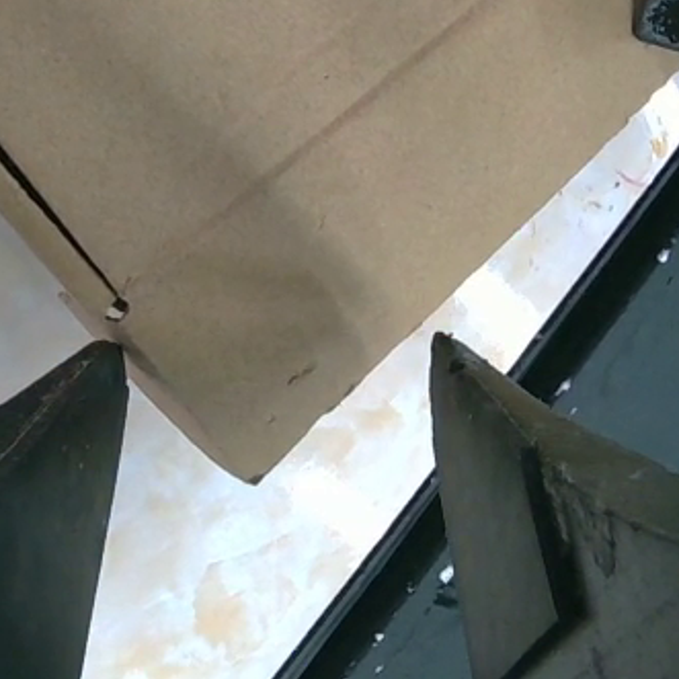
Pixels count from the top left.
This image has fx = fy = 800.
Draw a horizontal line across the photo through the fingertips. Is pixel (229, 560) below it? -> yes
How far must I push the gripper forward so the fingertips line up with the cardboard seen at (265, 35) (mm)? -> 33 millimetres
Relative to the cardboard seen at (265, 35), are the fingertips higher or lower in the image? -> lower
